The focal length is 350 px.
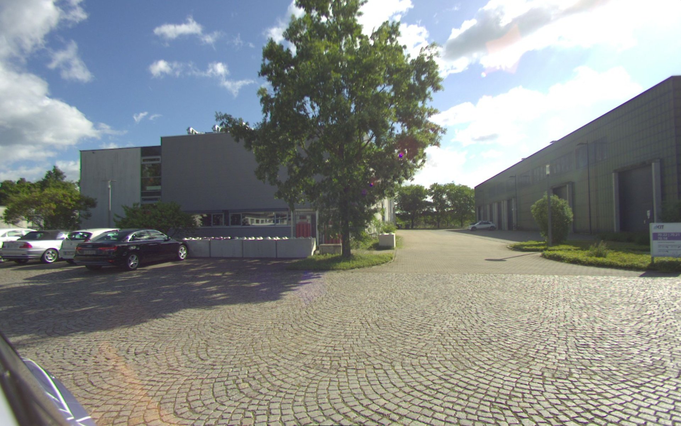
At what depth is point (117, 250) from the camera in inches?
474

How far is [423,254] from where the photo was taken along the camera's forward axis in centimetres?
1621

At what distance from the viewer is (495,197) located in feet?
223

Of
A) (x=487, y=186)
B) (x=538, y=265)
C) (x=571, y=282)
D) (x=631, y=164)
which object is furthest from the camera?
(x=487, y=186)

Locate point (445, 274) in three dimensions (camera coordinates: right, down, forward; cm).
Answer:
(321, 177, 1030)

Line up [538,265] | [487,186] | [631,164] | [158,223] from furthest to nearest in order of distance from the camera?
[487,186], [631,164], [158,223], [538,265]

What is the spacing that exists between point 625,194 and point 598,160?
14.8ft

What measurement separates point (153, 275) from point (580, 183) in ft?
126

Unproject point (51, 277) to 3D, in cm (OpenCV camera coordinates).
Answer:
(-935, 209, 1167)

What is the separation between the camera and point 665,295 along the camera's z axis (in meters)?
7.03

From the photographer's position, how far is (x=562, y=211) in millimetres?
19601

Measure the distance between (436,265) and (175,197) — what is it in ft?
77.9

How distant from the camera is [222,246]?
16.2 metres

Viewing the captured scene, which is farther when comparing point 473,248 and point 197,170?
point 197,170

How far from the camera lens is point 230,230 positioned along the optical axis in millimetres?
28023

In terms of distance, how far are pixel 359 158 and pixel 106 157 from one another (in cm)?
2729

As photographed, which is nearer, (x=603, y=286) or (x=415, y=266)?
(x=603, y=286)

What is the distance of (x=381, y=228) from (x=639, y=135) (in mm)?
24366

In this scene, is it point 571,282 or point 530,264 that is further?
point 530,264

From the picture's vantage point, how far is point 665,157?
23385mm

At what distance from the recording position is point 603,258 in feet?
38.0

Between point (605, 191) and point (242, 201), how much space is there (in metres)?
30.8

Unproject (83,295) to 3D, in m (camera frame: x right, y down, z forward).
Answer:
(-5.99, 1.94, 8.42)
